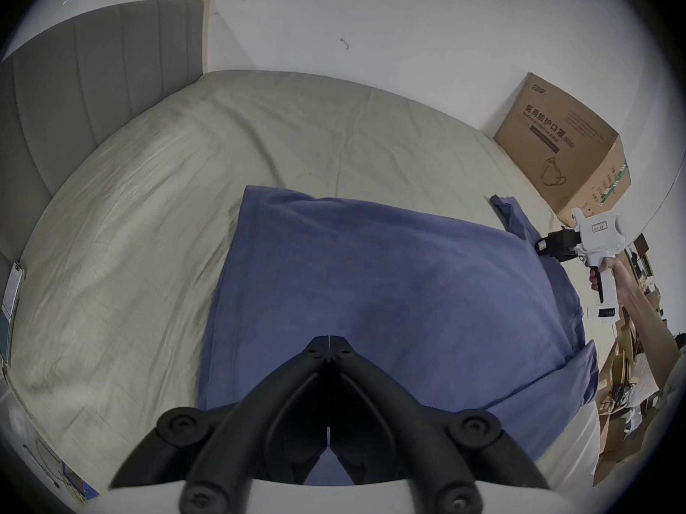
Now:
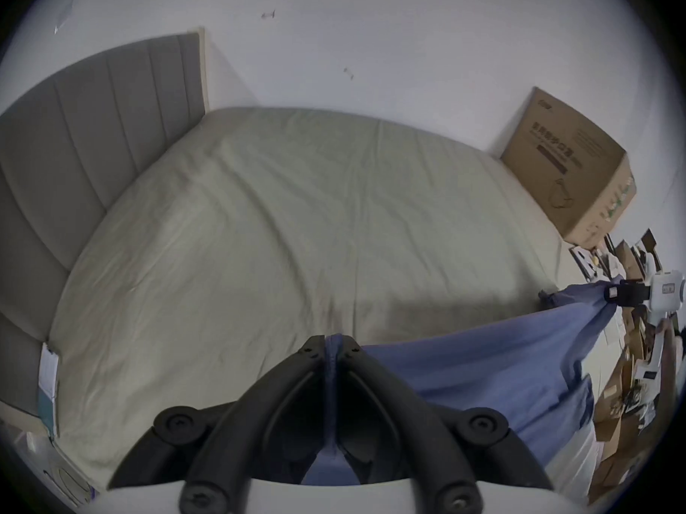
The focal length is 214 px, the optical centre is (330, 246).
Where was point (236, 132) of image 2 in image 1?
[231, 84]
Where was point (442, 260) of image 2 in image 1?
[429, 186]
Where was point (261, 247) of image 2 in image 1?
[243, 154]
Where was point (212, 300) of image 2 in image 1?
[184, 193]
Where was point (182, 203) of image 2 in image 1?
[172, 129]
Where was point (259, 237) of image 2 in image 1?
[242, 147]
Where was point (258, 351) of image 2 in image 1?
[221, 237]
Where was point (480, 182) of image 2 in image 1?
[469, 146]
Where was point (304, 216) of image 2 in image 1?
[290, 136]
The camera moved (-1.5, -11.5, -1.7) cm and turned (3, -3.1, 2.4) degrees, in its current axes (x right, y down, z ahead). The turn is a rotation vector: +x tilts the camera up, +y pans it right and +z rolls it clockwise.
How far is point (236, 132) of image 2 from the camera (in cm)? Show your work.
In image 1: (231, 84)
Lens distortion: too large to triangulate
Estimated depth ≈ 54.5 cm
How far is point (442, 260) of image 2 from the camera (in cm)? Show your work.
In image 1: (429, 186)
Lens distortion: too large to triangulate
Estimated depth ≈ 34.2 cm
